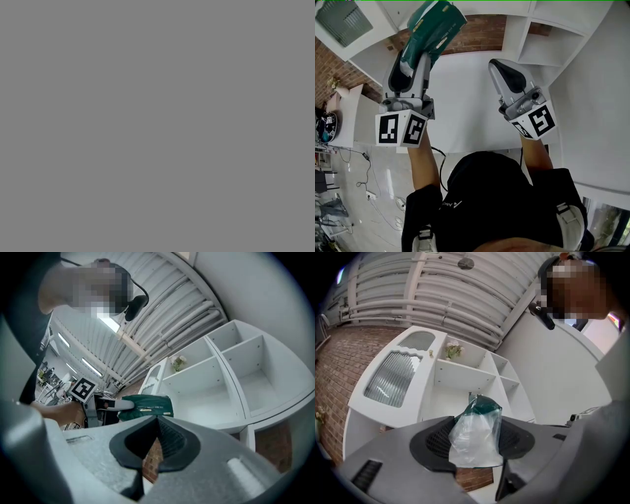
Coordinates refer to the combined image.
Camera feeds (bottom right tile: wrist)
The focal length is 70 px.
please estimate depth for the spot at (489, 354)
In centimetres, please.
67.1 cm.
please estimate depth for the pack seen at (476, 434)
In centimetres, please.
6.6 cm.
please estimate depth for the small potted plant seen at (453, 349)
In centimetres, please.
52.4 cm.
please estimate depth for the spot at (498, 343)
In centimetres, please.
128.6 cm.
